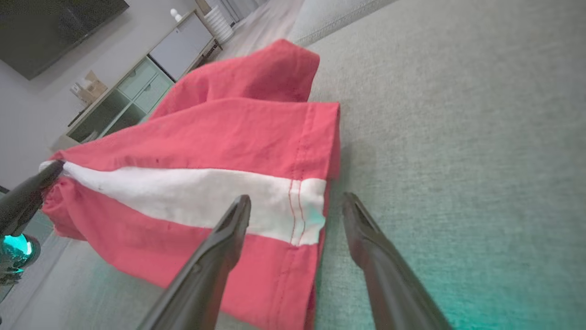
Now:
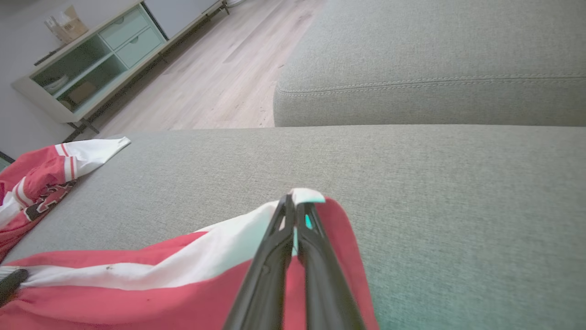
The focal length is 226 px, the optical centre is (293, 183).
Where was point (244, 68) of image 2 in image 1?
hidden
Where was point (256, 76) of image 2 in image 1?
hidden
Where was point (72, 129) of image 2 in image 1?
hidden
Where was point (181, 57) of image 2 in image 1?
hidden
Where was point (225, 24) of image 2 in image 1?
[221, 57]
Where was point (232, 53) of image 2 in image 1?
hidden
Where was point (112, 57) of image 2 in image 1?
[132, 105]
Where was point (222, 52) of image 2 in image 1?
hidden
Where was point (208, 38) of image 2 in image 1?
hidden
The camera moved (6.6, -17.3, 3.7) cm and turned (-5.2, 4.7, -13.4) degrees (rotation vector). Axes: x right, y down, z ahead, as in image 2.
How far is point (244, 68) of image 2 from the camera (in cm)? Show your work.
Same point in image 1: hidden, so can't triangulate
Depth by eye ≈ 142.1 cm
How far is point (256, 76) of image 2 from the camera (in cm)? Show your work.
Same point in image 1: hidden, so can't triangulate
Depth by eye ≈ 129.5 cm
